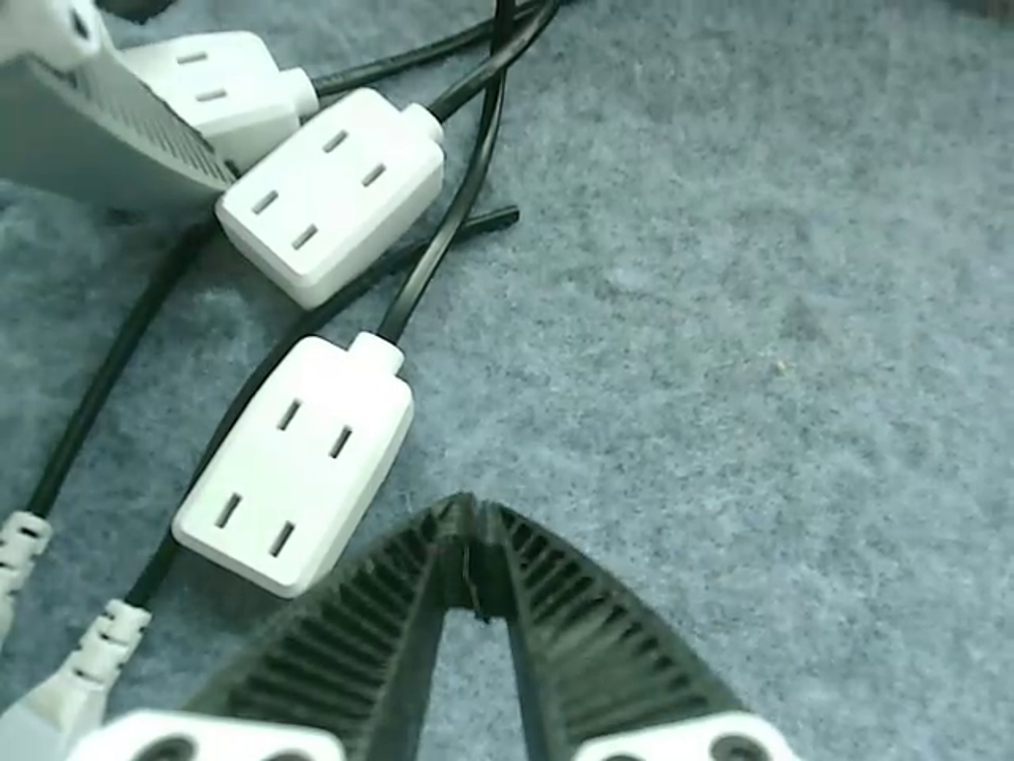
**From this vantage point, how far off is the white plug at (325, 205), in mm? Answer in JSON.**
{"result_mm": 161}

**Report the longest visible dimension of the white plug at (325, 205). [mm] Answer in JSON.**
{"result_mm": 57}

